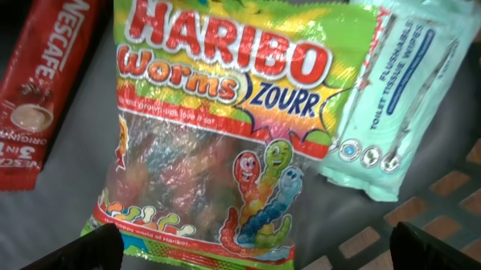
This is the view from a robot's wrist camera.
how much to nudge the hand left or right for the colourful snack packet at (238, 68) Roughly 1.0cm to the left for the colourful snack packet at (238, 68).
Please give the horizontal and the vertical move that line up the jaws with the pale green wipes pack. It needs 9.1cm to the right and 6.6cm up.
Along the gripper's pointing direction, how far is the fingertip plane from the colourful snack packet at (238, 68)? Still 7.2cm.
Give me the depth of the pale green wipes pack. Roughly 13.9cm.
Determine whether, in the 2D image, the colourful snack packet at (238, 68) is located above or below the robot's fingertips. The colourful snack packet at (238, 68) appears above the robot's fingertips in the 2D image.
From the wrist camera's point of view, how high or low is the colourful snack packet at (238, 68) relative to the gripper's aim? 4.8cm up in the tool frame.
